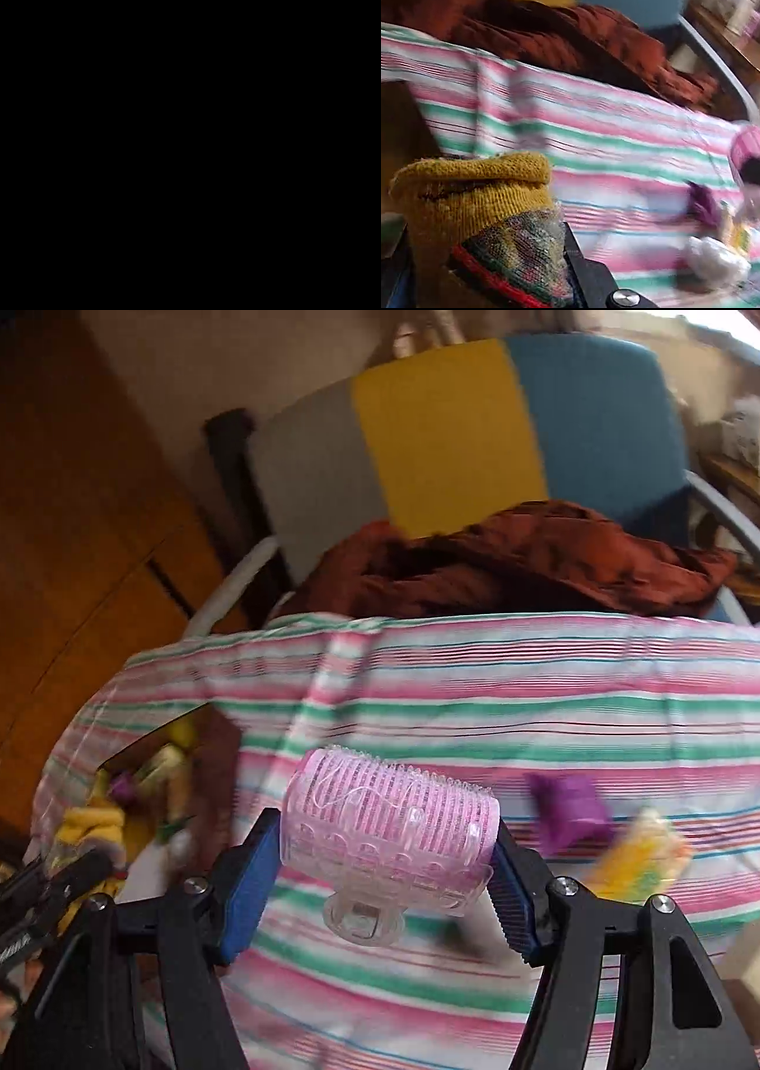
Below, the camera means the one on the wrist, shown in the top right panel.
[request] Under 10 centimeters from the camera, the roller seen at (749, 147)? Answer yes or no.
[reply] no
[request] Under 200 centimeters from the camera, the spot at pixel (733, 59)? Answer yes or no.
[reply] yes
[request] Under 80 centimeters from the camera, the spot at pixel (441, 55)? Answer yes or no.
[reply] yes
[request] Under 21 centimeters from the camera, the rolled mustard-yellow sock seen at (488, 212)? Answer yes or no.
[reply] yes
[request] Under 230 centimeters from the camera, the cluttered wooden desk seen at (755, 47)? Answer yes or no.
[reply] yes
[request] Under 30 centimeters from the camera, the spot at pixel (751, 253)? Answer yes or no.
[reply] no
